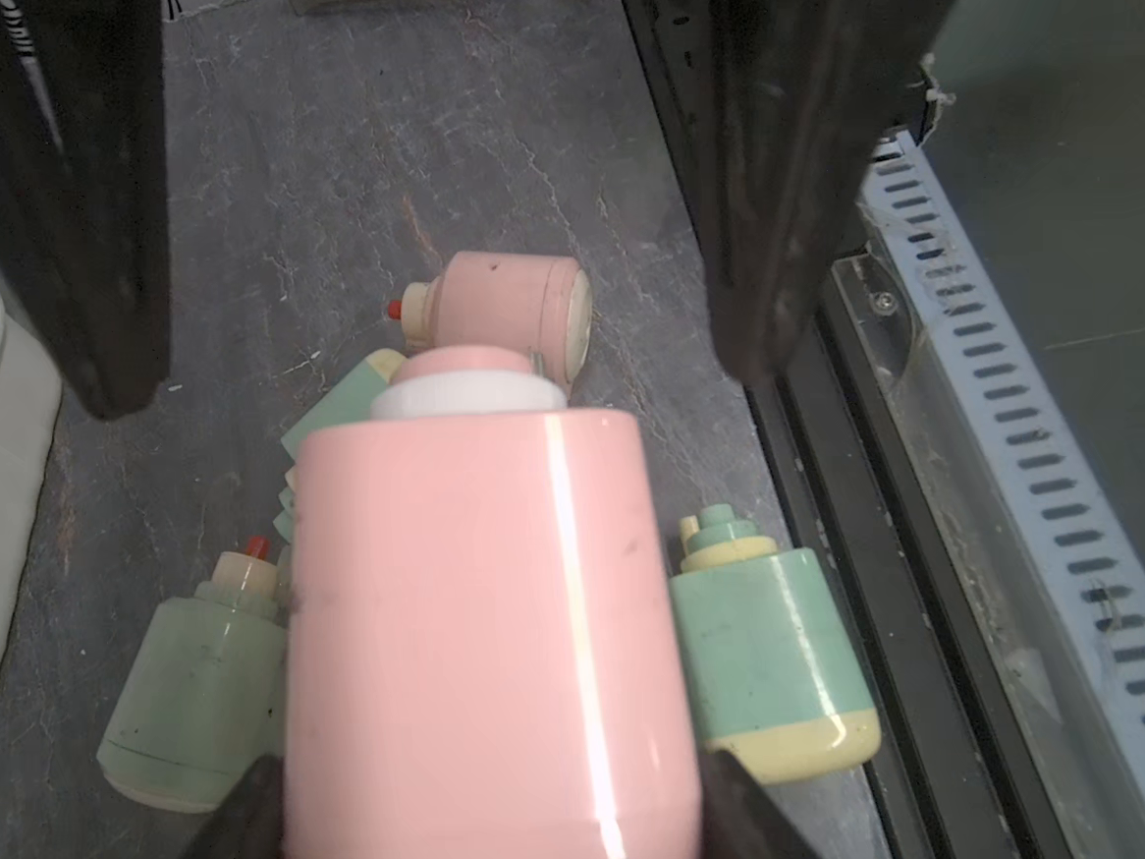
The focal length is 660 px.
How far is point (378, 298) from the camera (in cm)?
40.1
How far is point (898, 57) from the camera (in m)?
0.070
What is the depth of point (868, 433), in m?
0.319
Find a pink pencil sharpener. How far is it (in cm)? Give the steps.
Position in the image: (481, 628)
Edge pixels: (288, 662), (681, 662)
Span in pixels = 681 − 288 = 393 px
True span ≈ 5.2 cm
Distance from the camera = focal length × true span ÷ span in pixels = 660 × 5.2 ÷ 393 = 8.7 cm
